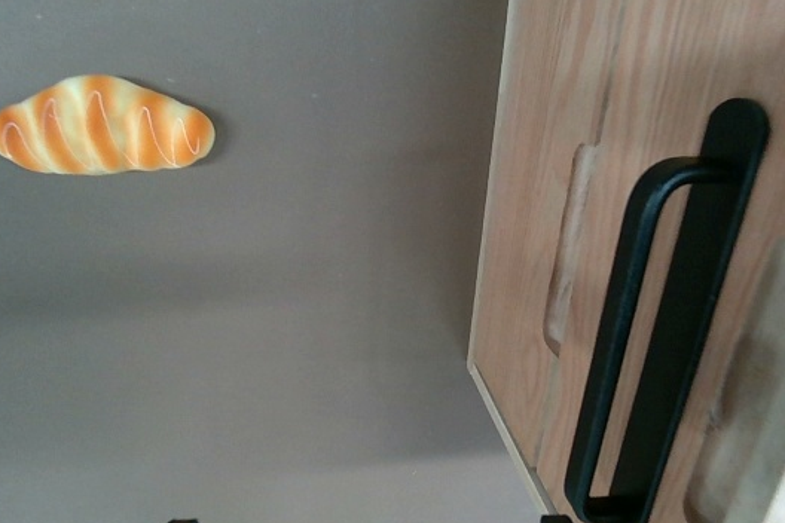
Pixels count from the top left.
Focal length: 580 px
A tray lid slides in from the camera's right side. Which is hidden first: the toy croissant or the black handle?
the black handle

A person stands across from the camera looking straight at it. To that person, is the toy croissant on the left or right side of the black handle?
right

Dragging both straight at the camera, does the black handle reach it before the toy croissant?
yes

